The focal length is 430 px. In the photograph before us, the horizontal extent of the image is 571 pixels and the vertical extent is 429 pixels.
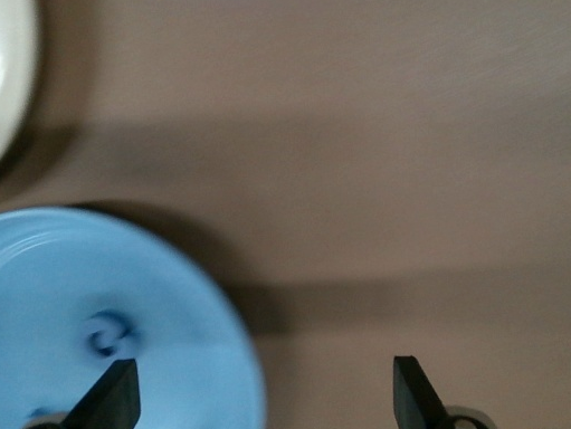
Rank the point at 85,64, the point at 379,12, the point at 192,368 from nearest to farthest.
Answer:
the point at 379,12, the point at 85,64, the point at 192,368

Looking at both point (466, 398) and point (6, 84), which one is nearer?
point (6, 84)

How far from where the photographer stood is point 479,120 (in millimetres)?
202

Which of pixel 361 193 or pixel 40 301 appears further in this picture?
pixel 40 301

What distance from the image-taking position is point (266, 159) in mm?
218

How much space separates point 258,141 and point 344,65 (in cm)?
5.5

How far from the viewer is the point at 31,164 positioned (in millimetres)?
232

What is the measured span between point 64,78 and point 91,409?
0.556ft

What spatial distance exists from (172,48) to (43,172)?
0.319ft

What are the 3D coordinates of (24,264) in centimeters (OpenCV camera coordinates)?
(-14.1, 2.7, 23.5)

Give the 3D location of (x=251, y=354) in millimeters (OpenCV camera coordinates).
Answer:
(-17, 73, 228)

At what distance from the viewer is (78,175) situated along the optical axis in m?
0.231

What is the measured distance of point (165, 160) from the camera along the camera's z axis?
0.223m

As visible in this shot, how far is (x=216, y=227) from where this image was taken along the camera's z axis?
0.749 ft

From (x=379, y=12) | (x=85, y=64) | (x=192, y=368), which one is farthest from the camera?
(x=192, y=368)

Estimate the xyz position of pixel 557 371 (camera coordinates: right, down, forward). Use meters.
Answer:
(0.145, 0.084, 0.227)

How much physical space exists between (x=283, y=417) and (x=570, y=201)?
193 millimetres

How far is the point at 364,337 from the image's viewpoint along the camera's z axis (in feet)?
0.770

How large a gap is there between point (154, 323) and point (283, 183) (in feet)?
0.339

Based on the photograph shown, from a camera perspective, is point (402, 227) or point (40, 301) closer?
point (402, 227)

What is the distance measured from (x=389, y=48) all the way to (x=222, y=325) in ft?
0.528

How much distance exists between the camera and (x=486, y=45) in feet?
0.635

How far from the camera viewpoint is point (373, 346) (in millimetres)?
235
